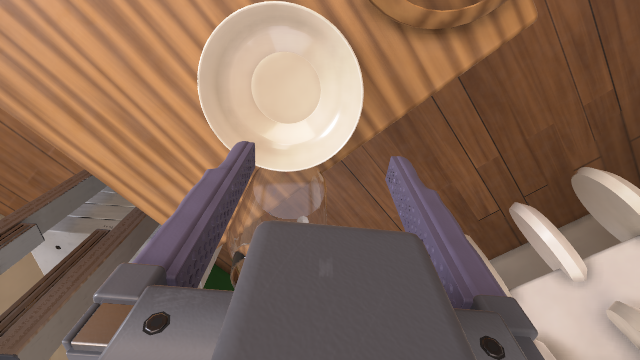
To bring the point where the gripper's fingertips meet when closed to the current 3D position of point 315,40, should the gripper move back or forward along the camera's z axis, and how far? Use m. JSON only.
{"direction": "forward", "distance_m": 0.273}

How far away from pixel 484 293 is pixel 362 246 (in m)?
0.057

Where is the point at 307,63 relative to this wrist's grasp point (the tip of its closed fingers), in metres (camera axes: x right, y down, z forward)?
(-0.023, -0.189, 0.304)

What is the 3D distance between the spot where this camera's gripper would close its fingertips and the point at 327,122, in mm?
354

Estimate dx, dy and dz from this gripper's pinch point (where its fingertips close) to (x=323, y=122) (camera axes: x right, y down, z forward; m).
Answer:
(0.005, -0.096, 0.343)

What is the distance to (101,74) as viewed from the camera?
49.2 cm

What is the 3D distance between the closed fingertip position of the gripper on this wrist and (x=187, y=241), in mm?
97

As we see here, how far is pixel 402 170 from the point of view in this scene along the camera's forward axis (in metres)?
0.149

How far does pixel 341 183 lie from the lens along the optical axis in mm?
1498

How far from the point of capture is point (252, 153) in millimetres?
157

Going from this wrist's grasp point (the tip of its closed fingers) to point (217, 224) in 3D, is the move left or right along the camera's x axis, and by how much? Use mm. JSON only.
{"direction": "left", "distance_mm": 41}

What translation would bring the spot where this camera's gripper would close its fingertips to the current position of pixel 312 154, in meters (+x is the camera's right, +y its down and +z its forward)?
(-0.015, -0.036, 0.340)

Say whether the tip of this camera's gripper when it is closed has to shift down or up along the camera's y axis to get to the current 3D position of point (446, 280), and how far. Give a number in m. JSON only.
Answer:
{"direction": "down", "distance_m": 0.044}

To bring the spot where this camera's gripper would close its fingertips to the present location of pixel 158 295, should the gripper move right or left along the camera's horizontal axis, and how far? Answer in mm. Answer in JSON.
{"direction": "left", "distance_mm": 36}

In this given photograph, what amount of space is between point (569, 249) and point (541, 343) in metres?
0.268

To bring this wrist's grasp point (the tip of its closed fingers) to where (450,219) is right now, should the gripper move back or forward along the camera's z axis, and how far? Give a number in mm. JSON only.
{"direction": "back", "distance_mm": 56}

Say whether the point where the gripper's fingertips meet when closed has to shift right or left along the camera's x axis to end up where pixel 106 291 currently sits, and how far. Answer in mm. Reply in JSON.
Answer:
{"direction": "left", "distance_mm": 53}

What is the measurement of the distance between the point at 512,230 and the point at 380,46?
1661 millimetres

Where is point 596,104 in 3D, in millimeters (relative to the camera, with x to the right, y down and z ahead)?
(1278, -349, 1273)

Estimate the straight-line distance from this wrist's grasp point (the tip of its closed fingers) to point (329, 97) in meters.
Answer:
0.352
